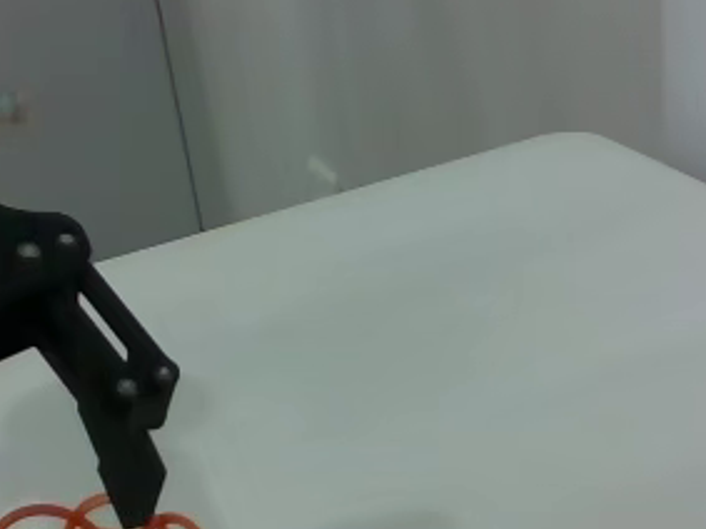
Is the surface at (470, 96) more distant from the camera than 100 inches?
(A) Yes (B) No
=> (B) No
How far is the surface at (557, 3) to the surface at (372, 425)?
(A) 3 inches (B) 6 inches (C) 23 inches (D) 11 inches
=> (C) 23 inches
For this image, determine the depth of the surface at (78, 118).
(A) 14 inches (B) 84 inches (C) 25 inches (D) 46 inches
=> (B) 84 inches
Find the distance between the surface at (377, 235) and the camera.
(A) 23 inches (B) 32 inches
=> (B) 32 inches
Which object has the greater depth, the surface at (557, 3) or the surface at (532, 440)?
(A) the surface at (532, 440) (B) the surface at (557, 3)
=> (B) the surface at (557, 3)
Depth reading at the surface at (372, 425)?
(A) 25 inches (B) 13 inches
=> (A) 25 inches
What's the distance to the surface at (405, 118) from the camera position?
(A) 28 inches (B) 58 inches
=> (B) 58 inches
